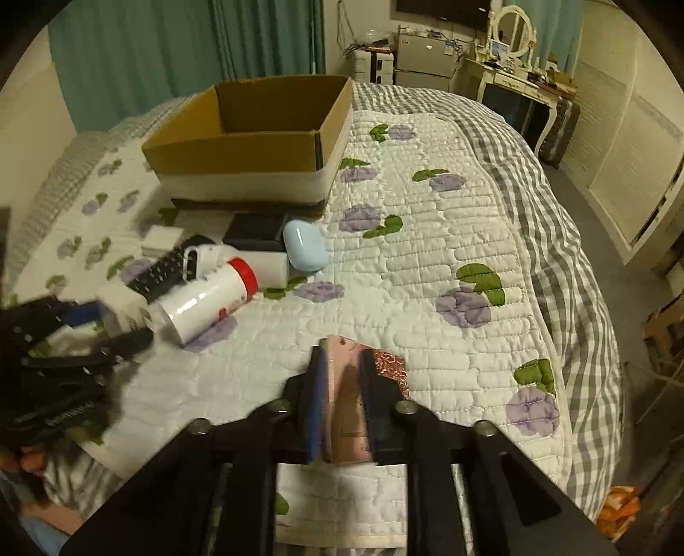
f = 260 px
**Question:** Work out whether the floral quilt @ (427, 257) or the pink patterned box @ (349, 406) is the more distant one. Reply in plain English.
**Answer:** As for the floral quilt @ (427, 257) and the pink patterned box @ (349, 406), the farther away is the floral quilt.

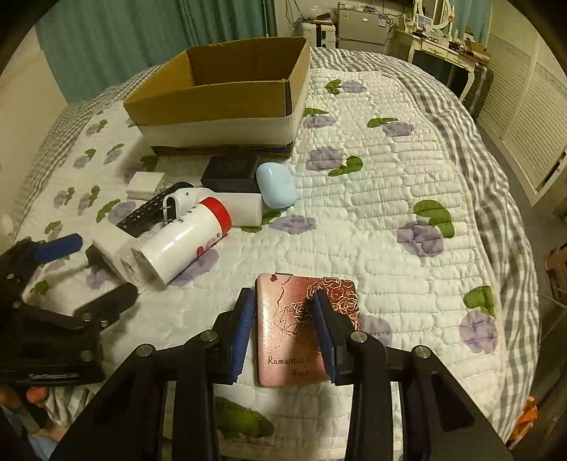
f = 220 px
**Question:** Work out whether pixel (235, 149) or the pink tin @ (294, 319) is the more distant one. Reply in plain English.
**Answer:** As for pixel (235, 149) and the pink tin @ (294, 319), the farther away is pixel (235, 149).

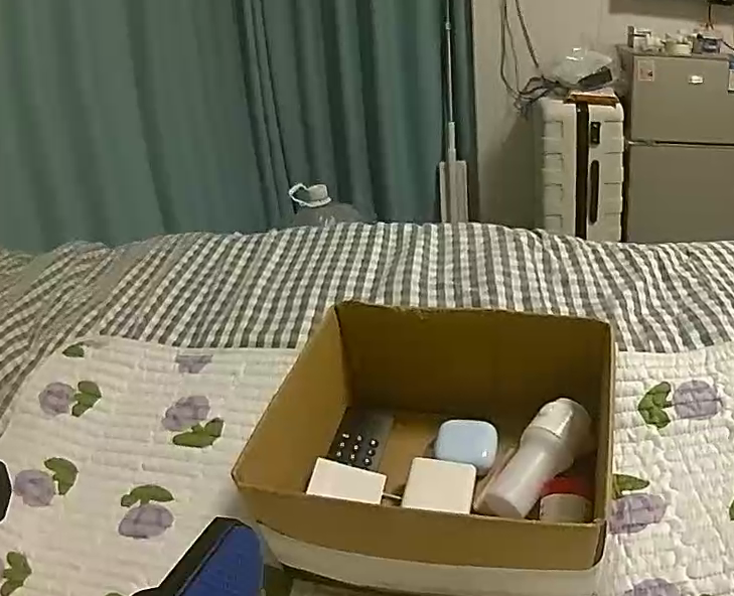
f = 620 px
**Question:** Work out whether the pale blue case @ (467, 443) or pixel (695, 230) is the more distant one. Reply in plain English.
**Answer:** As for the pale blue case @ (467, 443) and pixel (695, 230), the farther away is pixel (695, 230).

